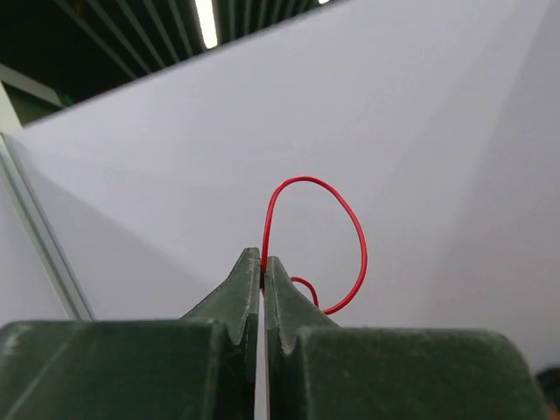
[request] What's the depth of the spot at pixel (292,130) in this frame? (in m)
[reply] Approximately 0.720 m.
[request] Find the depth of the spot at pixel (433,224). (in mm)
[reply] It's 769 mm away.
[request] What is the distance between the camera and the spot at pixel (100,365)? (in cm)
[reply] Roughly 3.2 cm.
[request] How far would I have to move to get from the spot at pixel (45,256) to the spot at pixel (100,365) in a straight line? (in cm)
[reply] Approximately 74.8 cm.
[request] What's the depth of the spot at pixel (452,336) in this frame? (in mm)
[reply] Somewhere near 35 mm.
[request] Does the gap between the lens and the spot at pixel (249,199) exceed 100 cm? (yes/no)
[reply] No
